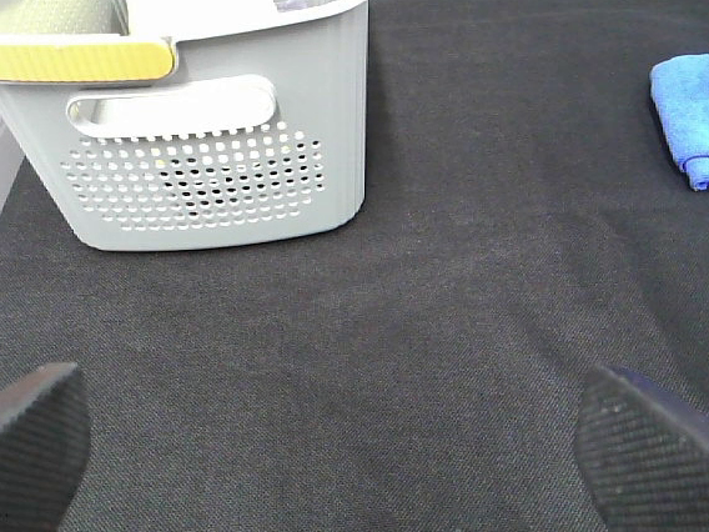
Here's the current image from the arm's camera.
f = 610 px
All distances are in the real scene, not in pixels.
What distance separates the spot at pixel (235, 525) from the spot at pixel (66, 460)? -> 26.4cm.
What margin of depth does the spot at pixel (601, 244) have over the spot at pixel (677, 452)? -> 36.5cm.
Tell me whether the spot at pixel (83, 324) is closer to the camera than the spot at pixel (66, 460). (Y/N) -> N.
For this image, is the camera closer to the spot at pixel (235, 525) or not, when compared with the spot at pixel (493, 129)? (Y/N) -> Y.
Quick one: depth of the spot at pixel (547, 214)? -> 48.1cm.
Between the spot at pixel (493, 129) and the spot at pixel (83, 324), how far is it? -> 37.2cm.
